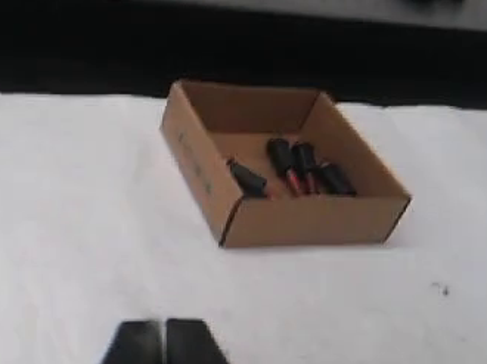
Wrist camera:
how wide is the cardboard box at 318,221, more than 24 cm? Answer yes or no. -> No
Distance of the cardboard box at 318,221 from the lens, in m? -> Roughly 0.54 m
